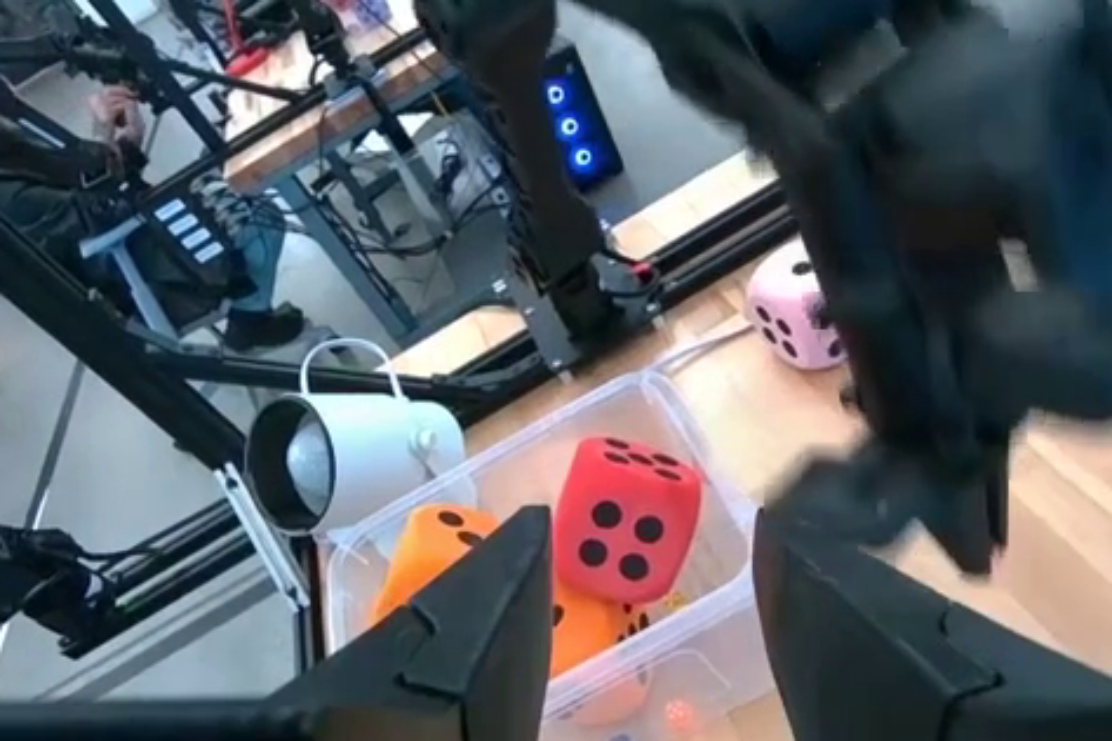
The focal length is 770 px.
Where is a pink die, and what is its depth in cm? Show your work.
Pixel: (786, 299)
Edge pixels: (767, 257), (809, 369)
Apparent span = √((809 − 767)² + (369 − 257)²) = 120 px
Physical span ≈ 9.9 cm
Depth = focal length × physical span / apparent span = 770 × 9.9 / 120 = 63.5 cm
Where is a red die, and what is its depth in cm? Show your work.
Pixel: (628, 499)
Edge pixels: (599, 596), (649, 447)
Apparent span = √((649 − 599)² + (596 − 447)²) = 157 px
Physical span ≈ 9.6 cm
Depth = focal length × physical span / apparent span = 770 × 9.6 / 157 = 47.1 cm
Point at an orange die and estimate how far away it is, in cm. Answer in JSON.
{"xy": [445, 530], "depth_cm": 47.2}
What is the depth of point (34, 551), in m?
0.73
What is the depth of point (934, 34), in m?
0.26
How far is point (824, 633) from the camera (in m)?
0.08
